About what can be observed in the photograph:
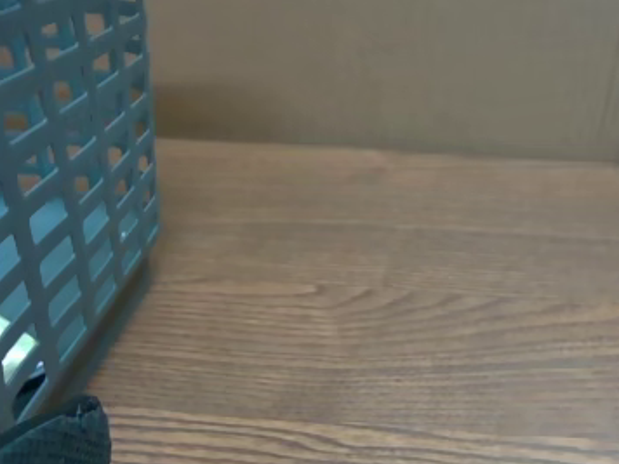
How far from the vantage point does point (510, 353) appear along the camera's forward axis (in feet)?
1.11

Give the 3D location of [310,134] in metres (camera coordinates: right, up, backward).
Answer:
(0.003, 0.110, -0.642)

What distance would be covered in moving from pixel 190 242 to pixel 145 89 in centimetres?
15.9

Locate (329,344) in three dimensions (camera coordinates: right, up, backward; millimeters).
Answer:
(14, -71, -357)

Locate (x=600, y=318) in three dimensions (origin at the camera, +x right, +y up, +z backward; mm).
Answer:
(198, -59, -359)

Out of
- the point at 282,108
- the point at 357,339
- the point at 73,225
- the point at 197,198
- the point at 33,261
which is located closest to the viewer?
the point at 33,261

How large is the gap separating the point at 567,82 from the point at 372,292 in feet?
1.07

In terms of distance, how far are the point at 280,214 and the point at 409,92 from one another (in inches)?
8.05

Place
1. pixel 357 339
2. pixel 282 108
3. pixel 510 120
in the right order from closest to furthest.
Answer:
pixel 357 339 → pixel 510 120 → pixel 282 108

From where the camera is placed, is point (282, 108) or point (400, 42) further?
point (282, 108)

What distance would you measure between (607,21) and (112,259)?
0.48 metres

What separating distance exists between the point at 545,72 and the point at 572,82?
3.1 centimetres

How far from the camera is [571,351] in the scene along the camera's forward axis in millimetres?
335

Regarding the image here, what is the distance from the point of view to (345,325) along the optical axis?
37.3 cm

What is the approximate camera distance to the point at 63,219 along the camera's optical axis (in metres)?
0.27

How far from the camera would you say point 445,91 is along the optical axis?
22.82 inches

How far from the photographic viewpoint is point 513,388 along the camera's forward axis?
314mm

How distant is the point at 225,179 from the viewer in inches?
22.36

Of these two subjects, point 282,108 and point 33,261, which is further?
point 282,108

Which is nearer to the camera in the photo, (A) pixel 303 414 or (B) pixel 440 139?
(A) pixel 303 414

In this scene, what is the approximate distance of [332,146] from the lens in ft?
2.06

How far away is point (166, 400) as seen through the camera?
1.077 ft

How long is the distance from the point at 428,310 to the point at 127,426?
7.61 inches
